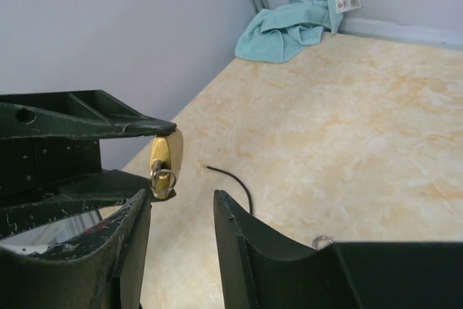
- I'd like the distance from the camera to the brass padlock. In millimeters, please. No need to be exact.
- It's 155 mm away.
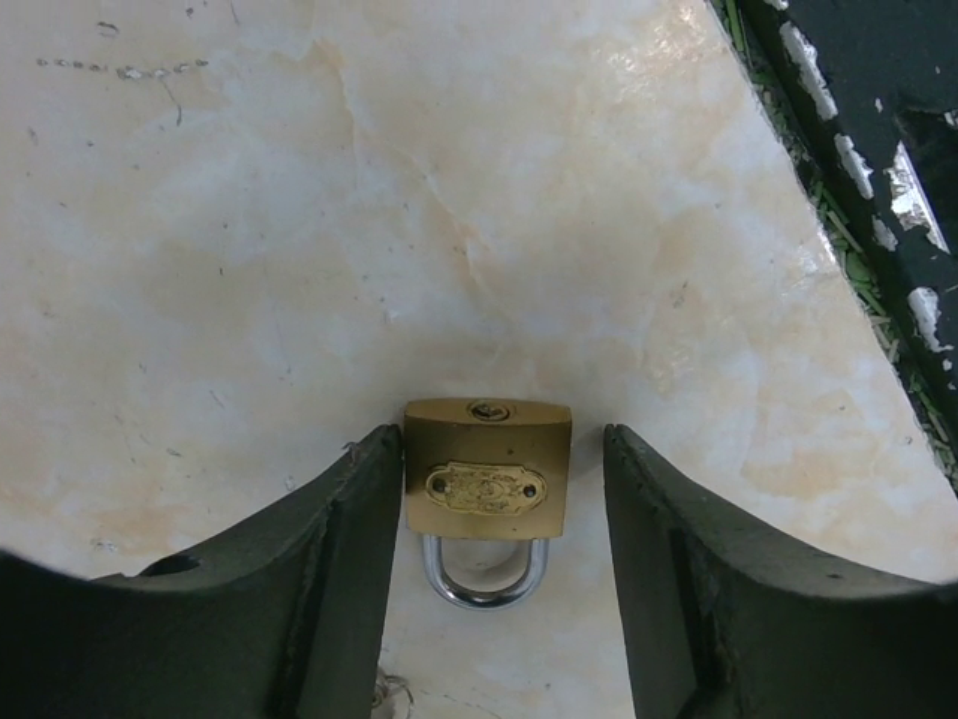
- I'd like the distance from the camera to the padlock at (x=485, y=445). In millimeters, please. No need to be exact.
- It's 143 mm away.
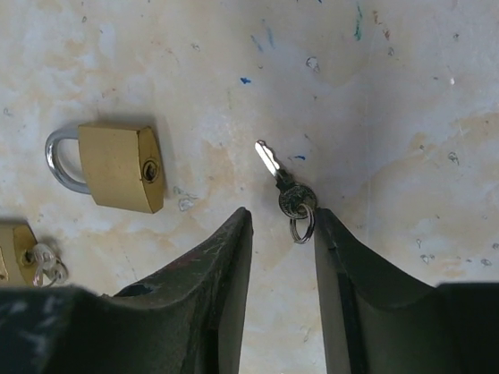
- I'd like the distance from the camera to the brass padlock at (x=4, y=242). In millimeters, please. No need to be exact.
- It's 200 mm away.
